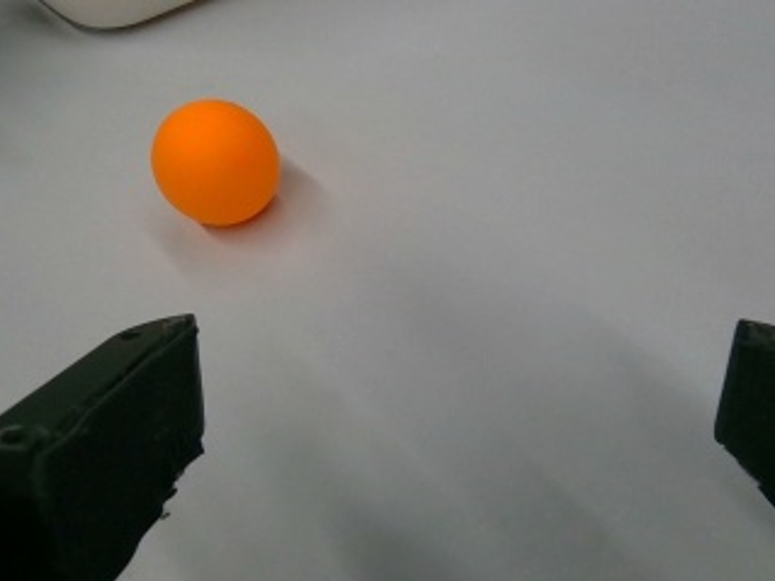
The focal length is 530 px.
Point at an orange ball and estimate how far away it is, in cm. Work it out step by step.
Position in the image: (215, 147)
Endpoints: (151, 162), (278, 162)
Size in the image = 278 - 151 = 127 px
True size ≈ 3.8 cm
Distance = focal length · true size / size in the image = 530 · 3.8 / 127 = 15.9 cm
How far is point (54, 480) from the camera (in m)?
0.05
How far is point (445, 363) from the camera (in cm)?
14.7
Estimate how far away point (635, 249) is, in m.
0.17
